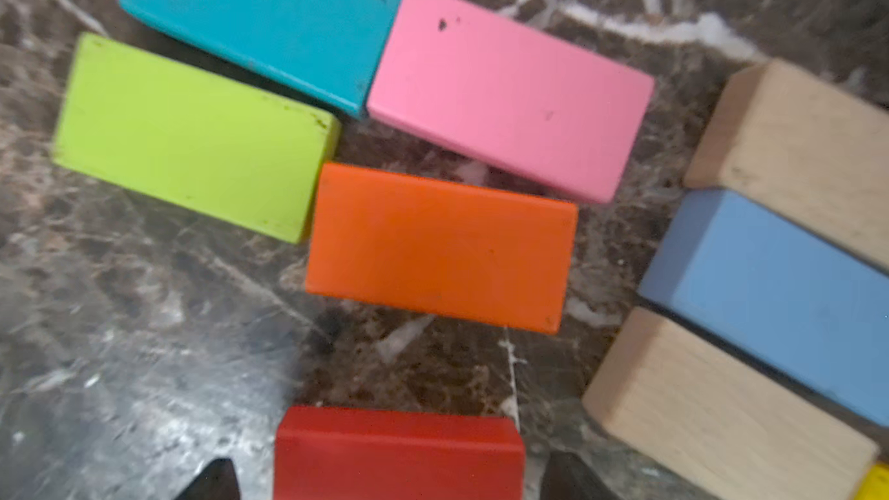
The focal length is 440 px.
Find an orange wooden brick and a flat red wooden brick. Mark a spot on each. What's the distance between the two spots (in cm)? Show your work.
Orange wooden brick: at (439, 250), depth ≈ 10.0 cm
Flat red wooden brick: at (397, 491), depth ≈ 10.3 cm
Difference in the image plane ≈ 5.4 cm
Depth difference = 10.3 - 10.0 = 0.3 cm
Total distance = sqrt(difference in the image plane^2 + depth difference^2) = sqrt(5.4^2 + 0.3^2) = 5.4 cm
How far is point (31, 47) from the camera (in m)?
0.115
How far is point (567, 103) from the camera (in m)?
0.098
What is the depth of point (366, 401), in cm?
11.7
